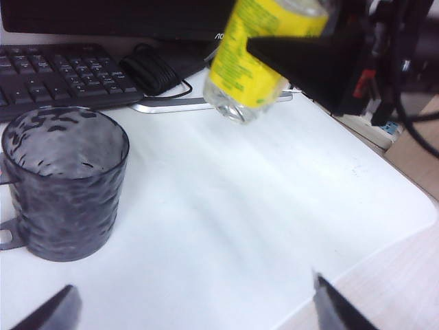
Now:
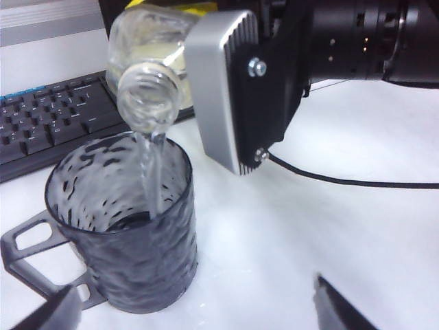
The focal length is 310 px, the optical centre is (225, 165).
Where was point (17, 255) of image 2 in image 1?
out of view
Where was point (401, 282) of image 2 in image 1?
[242, 274]
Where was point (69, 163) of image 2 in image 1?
moved
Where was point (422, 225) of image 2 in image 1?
[266, 232]
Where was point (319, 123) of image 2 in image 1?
[204, 139]
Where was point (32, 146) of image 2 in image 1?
out of view
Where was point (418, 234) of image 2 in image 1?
[262, 239]
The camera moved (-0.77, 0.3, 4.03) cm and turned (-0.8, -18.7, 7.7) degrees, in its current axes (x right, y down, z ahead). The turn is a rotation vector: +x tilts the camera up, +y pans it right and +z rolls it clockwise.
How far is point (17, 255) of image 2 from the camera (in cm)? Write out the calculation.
Match in image 1: out of view, so can't triangulate
Depth ≈ 15.1 cm
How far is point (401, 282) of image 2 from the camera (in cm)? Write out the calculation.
Match in image 1: (242, 274)
Lens distortion: small
Without the rotation = (242, 274) rotated by (0.8, 18.7, -7.7) degrees = (365, 267)
Shift in x = 365 - 401 = -36 px
Pixels from centre = 365 - 225 = 140 px
Depth = (focal length × move right - pixels from centre × move ahead) / shift = (310 × (-0.77) - 140 × 4.03) / (-36) = (-238.7 - 564.2) / (-36) = -802.9 / (-36) = 22.3 cm
